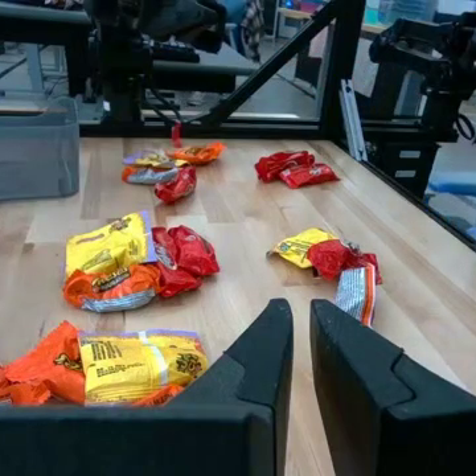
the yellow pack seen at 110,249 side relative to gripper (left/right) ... left
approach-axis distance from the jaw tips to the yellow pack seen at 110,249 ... 230mm
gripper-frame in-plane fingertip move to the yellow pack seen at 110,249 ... left by 136mm, down by 69mm
